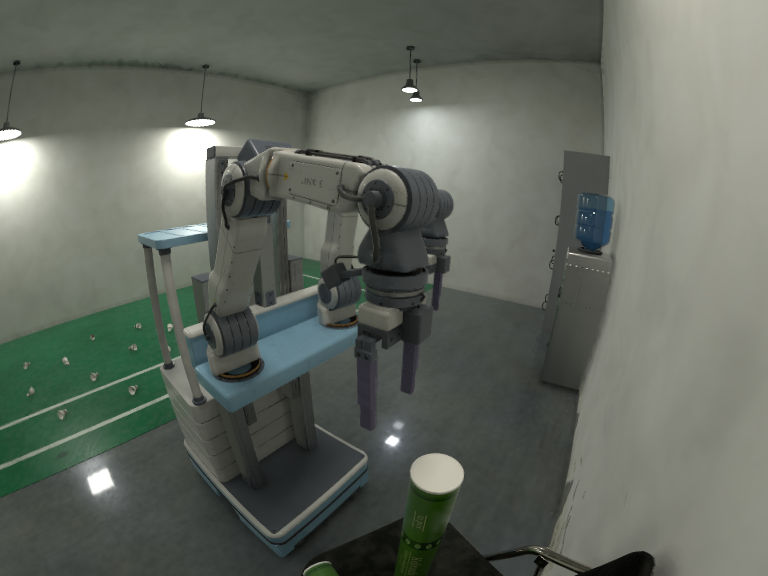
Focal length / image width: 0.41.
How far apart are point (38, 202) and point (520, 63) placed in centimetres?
590.6

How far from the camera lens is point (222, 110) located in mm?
3670

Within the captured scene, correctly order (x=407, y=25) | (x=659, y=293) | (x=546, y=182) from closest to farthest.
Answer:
1. (x=659, y=293)
2. (x=407, y=25)
3. (x=546, y=182)

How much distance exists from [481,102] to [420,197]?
3.98 metres

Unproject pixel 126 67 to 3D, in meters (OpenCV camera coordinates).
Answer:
(-3.201, -2.741, 2.281)

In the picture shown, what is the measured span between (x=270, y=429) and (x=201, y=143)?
4127 millimetres

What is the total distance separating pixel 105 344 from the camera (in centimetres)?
214.8

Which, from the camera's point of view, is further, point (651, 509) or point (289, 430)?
point (289, 430)

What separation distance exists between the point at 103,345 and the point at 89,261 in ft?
4.39

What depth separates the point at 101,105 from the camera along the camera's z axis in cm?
221.8

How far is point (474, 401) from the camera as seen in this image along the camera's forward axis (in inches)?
74.63

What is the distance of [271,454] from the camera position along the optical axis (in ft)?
3.76

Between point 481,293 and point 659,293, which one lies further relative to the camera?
point 481,293

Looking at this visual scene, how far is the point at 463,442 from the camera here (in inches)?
60.64

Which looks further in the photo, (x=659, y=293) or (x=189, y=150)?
(x=189, y=150)

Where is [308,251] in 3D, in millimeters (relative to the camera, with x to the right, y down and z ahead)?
(-1391, -673, 5674)

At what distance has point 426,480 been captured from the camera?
34.4 cm

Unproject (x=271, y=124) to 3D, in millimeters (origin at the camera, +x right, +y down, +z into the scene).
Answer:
(-1836, -2668, 4449)

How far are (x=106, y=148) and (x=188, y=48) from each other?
5.030ft

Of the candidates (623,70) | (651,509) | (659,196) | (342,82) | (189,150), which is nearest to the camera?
(651,509)

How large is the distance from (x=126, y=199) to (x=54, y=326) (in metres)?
1.83

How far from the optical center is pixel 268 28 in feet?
7.76

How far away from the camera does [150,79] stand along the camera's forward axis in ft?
8.61
